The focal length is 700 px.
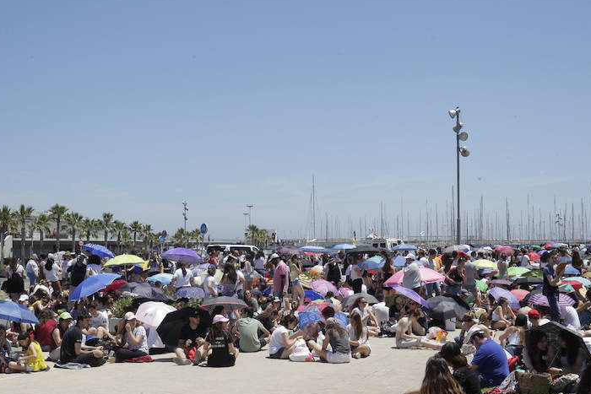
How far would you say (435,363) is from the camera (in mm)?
7844

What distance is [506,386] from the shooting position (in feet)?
32.4

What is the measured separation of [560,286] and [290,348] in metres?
7.74

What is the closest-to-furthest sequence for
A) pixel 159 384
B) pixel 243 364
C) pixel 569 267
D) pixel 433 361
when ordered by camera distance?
pixel 433 361 → pixel 159 384 → pixel 243 364 → pixel 569 267

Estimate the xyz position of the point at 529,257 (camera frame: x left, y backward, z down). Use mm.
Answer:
(-11297, -33740, 2936)

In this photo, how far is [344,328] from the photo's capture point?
1408 cm

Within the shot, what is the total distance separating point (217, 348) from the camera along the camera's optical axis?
1357 centimetres

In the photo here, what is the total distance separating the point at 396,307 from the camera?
19685 millimetres

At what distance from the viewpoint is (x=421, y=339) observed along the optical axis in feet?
51.6

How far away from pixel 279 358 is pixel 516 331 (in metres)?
4.84

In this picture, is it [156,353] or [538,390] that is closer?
[538,390]

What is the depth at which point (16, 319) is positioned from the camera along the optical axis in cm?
1352

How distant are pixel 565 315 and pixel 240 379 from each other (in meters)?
6.91

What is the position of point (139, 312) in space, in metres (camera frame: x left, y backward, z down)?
(3.39, -15.34, 2.52)

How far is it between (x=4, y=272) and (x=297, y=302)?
11.9 m

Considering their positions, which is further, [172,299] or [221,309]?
[172,299]

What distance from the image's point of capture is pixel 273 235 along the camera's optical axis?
5593 cm

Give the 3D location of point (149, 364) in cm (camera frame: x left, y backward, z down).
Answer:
(294, -1414, 336)

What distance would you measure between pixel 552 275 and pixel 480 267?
12075mm

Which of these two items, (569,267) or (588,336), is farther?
(569,267)

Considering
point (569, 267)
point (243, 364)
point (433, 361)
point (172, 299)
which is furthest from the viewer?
point (569, 267)

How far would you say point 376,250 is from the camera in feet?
106

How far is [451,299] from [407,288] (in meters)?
1.20
